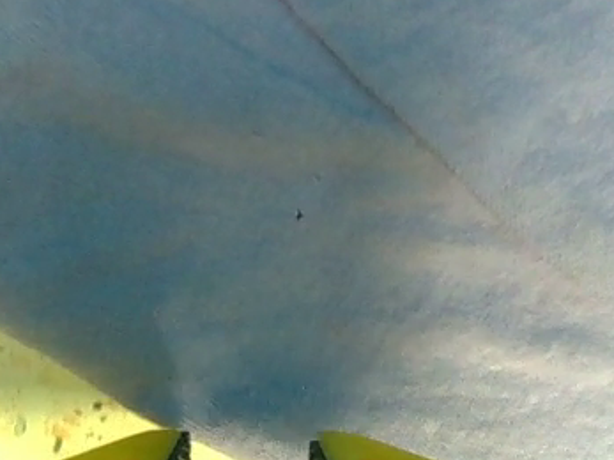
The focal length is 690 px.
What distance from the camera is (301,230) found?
96mm

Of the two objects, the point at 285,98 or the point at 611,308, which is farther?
the point at 611,308

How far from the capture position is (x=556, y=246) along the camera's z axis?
0.104 m

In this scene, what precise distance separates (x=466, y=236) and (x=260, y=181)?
31 millimetres

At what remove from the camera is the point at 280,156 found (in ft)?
0.300

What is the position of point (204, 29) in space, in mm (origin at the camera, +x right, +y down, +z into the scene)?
(-13, -25, 84)

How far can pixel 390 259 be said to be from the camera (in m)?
0.100

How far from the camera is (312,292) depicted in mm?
100

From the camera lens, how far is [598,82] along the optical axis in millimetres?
95

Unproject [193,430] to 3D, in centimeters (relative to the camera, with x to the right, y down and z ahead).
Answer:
(-1.7, 3.1, 10.5)

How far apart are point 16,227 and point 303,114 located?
0.134 ft

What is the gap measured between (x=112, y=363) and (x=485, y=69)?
6.6cm

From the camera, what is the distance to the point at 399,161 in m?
0.095

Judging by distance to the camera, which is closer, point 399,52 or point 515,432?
point 399,52

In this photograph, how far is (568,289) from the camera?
10.7cm

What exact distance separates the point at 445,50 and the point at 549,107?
1.7cm

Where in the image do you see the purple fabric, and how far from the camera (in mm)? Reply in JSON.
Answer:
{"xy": [381, 55], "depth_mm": 89}
